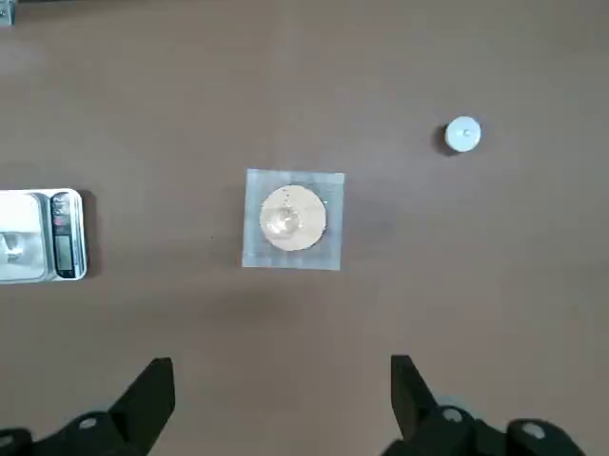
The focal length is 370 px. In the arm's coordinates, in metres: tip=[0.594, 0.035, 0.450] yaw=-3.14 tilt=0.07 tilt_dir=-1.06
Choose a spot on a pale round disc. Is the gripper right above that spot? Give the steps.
Pale round disc: at (303, 237)
Spot straight below the gripper: (309, 258)
Error right in the image ≈ -0.007 m
Error up in the image ≈ 0.027 m
Image right, in the arm's axes = (cos(yaw), sin(yaw)) = (cos(-3.14), sin(-3.14)) = (-1.000, -0.002)
Image up, in the arm's axes = (-sin(yaw), cos(yaw)) = (0.002, -1.000)
Move = error right × image right + error up × image up = -0.007 × (-1.000, -0.002) + 0.027 × (0.002, -1.000) = (0.007, -0.027) m
Goal = tip + move = (0.594, 0.035) + (0.007, -0.027) = (0.601, 0.008) m
Length of the move = √(0.007² + (-0.027)²) = 0.028 m
Lined up (within 0.02 m)? 0.028 ≥ 0.02, so no
